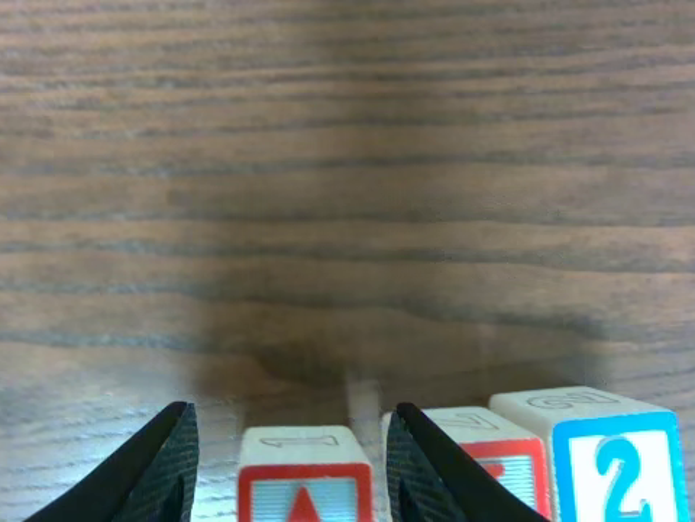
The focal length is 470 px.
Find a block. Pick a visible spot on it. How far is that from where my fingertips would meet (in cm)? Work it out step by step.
Where the fingertips would meet: pixel (284, 428), depth: about 9.5 cm
Block: pixel (306, 469), depth: about 10.0 cm
Forward = object depth - fingertip depth = 10.0 - 9.5 = 0.5 cm
Right of the fingertips: about 0.5 cm
Down from the fingertips: about 1.1 cm
Total distance = sqrt(forward^2 + right^2 + down^2) = sqrt(0.5^2 + 0.5^2 + 1.1^2) = 1.3 cm
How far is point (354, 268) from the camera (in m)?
0.13
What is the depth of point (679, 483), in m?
0.10
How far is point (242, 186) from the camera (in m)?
0.14
